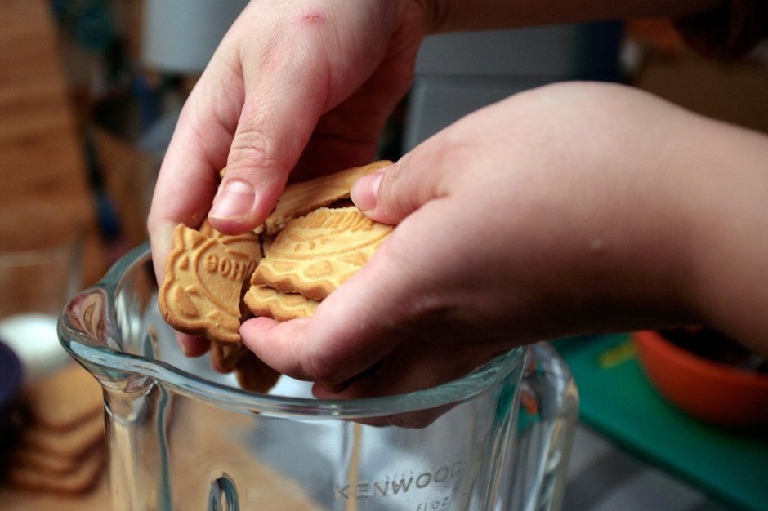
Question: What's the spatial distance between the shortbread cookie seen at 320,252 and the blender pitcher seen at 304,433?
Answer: About 6.0 cm

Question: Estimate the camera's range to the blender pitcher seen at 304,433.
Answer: About 32.7 cm

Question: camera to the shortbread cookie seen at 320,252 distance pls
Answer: About 34.8 cm

